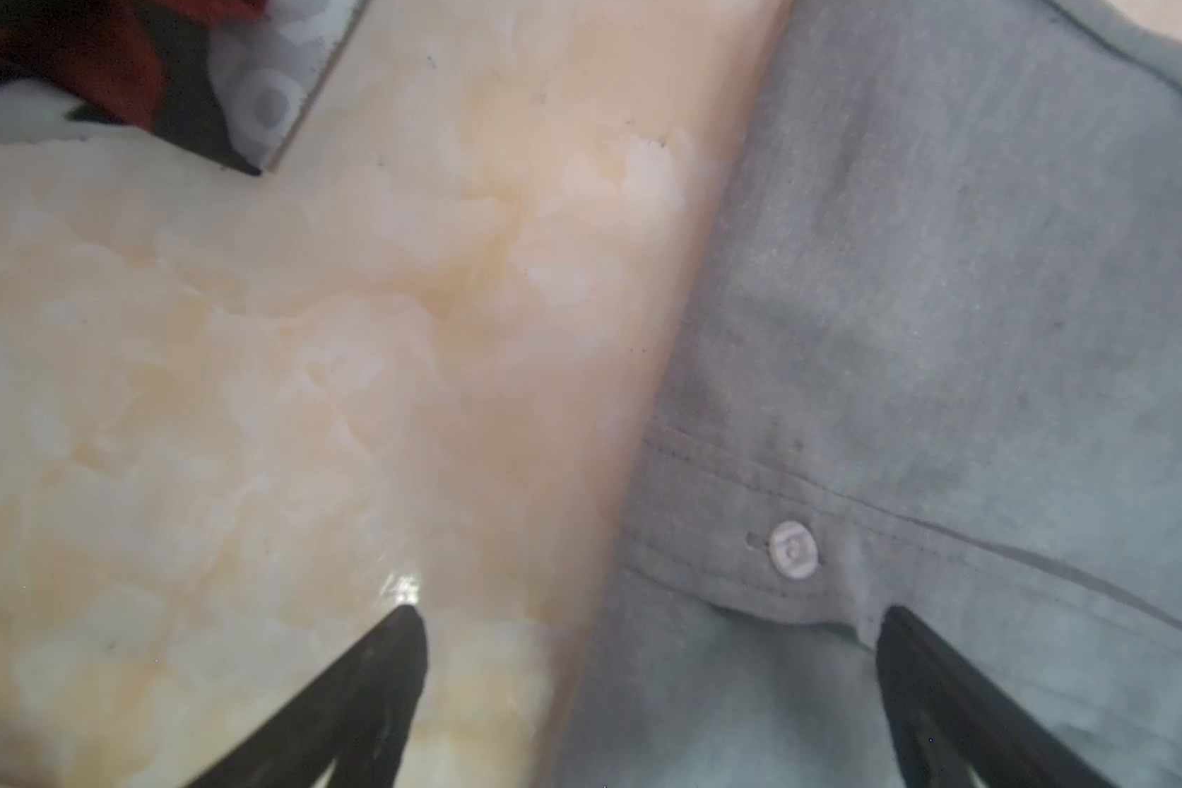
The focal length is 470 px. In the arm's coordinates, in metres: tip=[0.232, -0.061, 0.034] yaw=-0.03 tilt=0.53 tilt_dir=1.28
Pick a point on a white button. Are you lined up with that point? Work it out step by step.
White button: pixel (793, 550)
Spot straight below the gripper: (635, 615)
Gap right in the image ≈ 0.036 m
Gap up in the image ≈ 0.013 m
Image right, in the arm's axes = (cos(yaw), sin(yaw)) = (cos(-0.03), sin(-0.03)) = (1.000, -0.030)
Image up, in the arm's axes = (-sin(yaw), cos(yaw)) = (0.030, 1.000)
Move = gap right * image right + gap up * image up = 0.036 * (1.000, -0.030) + 0.013 * (0.030, 1.000) = (0.036, 0.012) m
Target = tip + move = (0.232, -0.061) + (0.036, 0.012) = (0.268, -0.049) m
Length of the move = sqrt(0.036^2 + 0.012^2) = 0.038 m
Lined up (within 0.02 m)? 0.038 >= 0.02, so no
